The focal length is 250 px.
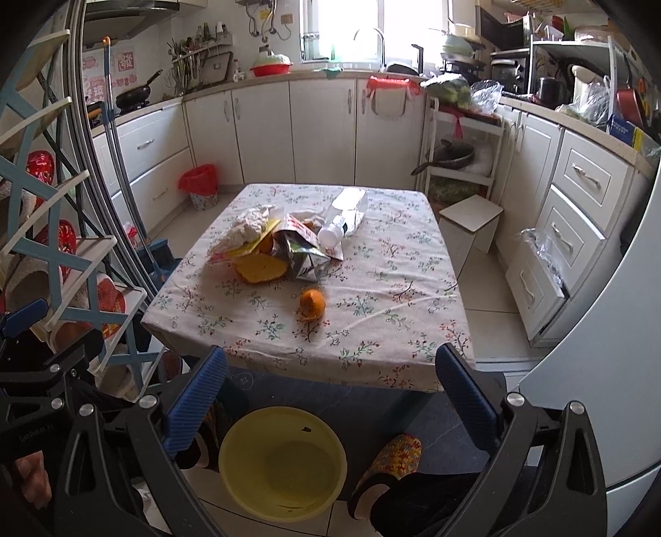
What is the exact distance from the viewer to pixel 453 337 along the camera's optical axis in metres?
0.302

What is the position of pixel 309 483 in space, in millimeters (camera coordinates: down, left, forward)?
(474, 48, 437)

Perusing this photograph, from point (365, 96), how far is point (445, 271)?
1161 millimetres

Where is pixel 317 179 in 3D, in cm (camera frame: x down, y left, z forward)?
(-59.7, 8.0, 149.2)

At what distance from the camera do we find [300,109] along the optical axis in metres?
1.191

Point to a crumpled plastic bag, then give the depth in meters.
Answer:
(244, 229), 0.357 meters

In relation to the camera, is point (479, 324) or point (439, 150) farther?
point (439, 150)

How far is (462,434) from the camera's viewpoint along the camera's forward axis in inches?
21.33

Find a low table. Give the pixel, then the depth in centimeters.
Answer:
(396,272), 40.6 centimeters

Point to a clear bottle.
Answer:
(345, 215)

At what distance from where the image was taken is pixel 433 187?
1141 mm

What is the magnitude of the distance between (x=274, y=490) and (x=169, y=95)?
2515 millimetres

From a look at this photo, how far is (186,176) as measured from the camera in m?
1.389

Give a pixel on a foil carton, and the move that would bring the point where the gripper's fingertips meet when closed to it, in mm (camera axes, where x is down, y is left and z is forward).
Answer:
(305, 257), offset (-63, 35, 230)

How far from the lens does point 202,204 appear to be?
1453 millimetres

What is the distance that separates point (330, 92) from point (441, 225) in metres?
0.913

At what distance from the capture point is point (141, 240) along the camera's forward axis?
2.430 ft

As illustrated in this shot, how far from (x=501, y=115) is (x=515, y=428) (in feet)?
4.518

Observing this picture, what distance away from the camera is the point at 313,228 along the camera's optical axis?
493 mm

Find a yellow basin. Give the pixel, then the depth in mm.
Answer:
(283, 462), 488 mm

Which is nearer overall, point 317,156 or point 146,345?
point 146,345

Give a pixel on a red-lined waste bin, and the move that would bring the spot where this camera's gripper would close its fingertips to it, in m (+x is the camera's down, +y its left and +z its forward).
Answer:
(200,184), offset (-0.610, 0.802, 1.225)

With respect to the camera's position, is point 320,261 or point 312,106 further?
point 312,106
